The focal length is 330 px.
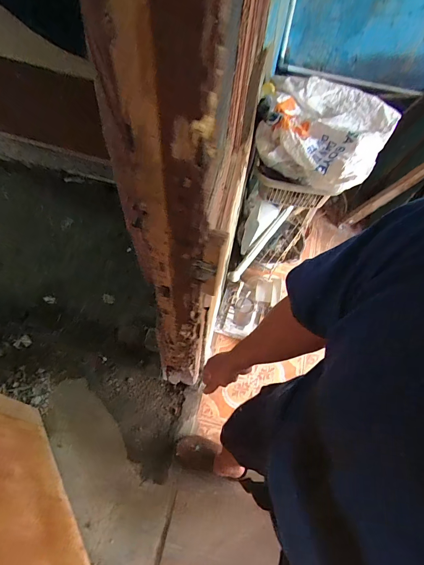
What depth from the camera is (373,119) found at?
120.9cm

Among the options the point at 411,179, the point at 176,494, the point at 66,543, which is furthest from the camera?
the point at 411,179

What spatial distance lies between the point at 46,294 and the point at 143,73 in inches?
55.73

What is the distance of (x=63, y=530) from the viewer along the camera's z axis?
1020 millimetres

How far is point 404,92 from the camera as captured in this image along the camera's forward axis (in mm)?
1624

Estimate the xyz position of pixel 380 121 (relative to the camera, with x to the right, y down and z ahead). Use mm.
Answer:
(619, -588, 1201)

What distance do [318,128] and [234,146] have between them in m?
0.426

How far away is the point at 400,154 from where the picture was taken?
1466 millimetres

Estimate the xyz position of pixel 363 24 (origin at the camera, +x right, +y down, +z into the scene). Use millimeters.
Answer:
(646, -1097, 1396)

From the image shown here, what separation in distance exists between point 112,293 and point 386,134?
1.241 metres

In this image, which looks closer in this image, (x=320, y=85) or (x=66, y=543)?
(x=66, y=543)

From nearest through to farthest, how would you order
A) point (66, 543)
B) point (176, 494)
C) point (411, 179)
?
point (66, 543)
point (176, 494)
point (411, 179)

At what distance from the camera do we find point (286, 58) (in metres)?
1.664

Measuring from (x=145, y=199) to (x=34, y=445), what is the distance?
1.055 metres

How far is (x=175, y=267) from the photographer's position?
1.777 feet

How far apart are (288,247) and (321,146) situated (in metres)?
0.445

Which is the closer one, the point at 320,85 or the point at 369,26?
the point at 320,85

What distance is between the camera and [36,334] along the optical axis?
57.12 inches

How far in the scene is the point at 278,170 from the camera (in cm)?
124.9

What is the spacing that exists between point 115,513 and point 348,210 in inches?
67.33

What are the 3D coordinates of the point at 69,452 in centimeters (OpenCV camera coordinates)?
(-51.3, 61.3, 118.4)

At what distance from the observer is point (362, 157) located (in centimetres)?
114.1

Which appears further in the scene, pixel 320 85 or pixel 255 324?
pixel 255 324
